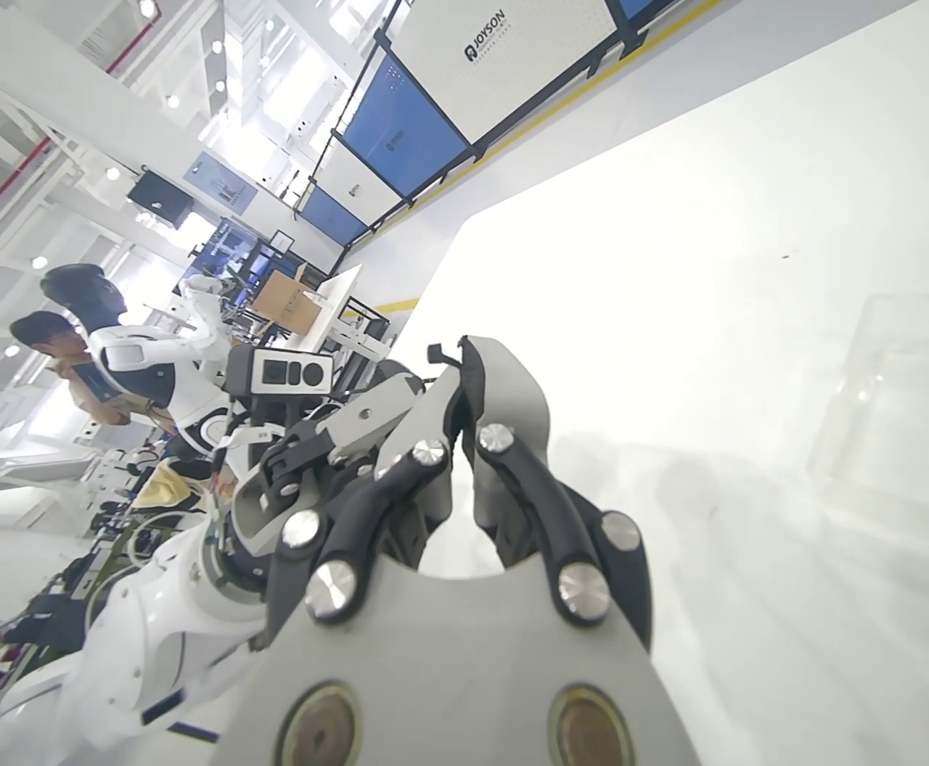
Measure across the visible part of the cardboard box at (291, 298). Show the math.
Physical size ≈ 22.4 cm
Edge pixels: (276, 323), (301, 283)
Apparent size = √((301 - 276)² + (323 - 283)²) = 47 px
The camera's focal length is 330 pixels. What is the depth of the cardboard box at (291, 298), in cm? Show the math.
Depth = focal length · physical size / apparent size = 330 · 22.4 / 47 = 157.3 cm
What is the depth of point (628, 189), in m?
0.377
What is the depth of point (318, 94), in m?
4.171
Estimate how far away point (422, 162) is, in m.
3.179
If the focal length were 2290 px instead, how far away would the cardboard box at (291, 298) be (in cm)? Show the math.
Depth = focal length · physical size / apparent size = 2290 · 22.4 / 47 = 1091.4 cm
